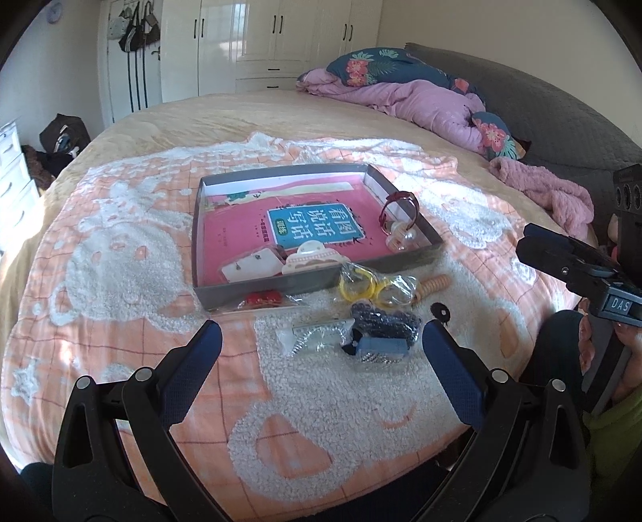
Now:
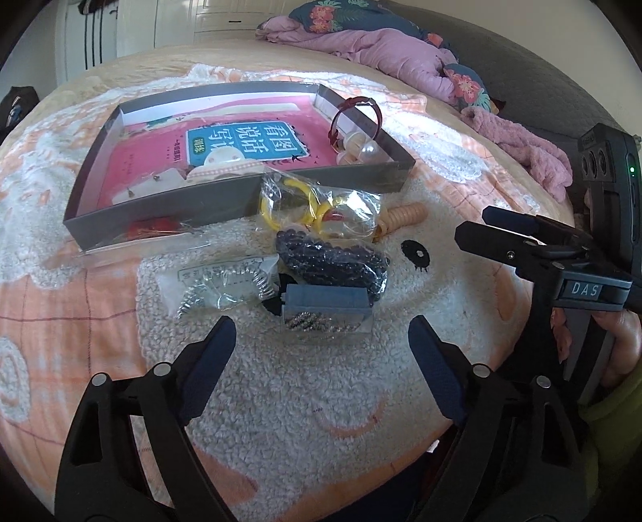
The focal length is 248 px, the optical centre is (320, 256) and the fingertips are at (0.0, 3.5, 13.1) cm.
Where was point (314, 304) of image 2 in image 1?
[375, 348]
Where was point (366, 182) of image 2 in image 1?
[408, 261]
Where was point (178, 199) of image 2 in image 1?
[283, 280]
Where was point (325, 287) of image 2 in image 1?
[381, 338]
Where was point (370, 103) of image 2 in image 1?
[410, 198]
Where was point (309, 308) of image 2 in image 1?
[372, 351]
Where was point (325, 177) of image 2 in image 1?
[381, 264]
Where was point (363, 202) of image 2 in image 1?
[405, 282]
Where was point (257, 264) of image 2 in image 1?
[341, 324]
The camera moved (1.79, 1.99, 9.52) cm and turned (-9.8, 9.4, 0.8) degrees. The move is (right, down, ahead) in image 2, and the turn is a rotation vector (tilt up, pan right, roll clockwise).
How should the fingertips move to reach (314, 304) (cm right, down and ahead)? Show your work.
Match in image 1: (375, 348)
Lens distortion: too large to triangulate
Depth by eye ≈ 11.6 cm
Right of the camera = (x − centre x) × depth ÷ focal length = (314 − 320) × 11.6 ÷ 248 = -0.3 cm
Down from the camera = (y − centre y) × depth ÷ focal length = (304 − 256) × 11.6 ÷ 248 = 2.2 cm
Offset = (right, down, depth) − fingertips = (-0.3, 2.2, 11.6) − (0.0, 3.5, 13.1) = (-0.3, -1.3, -1.5) cm
Between the fingers? maybe
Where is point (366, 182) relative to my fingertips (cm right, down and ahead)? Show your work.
Match in image 1: (408, 261)
Lens distortion: too large to triangulate
Depth by eye ≈ 21.0 cm
Right of the camera ≈ 4.1 cm
Down from the camera ≈ -6.6 cm
Offset = (right, down, depth) − fingertips = (4.1, -6.6, 21.0) − (0.0, 3.5, 13.1) = (4.1, -10.1, 7.9) cm
Between the fingers? no
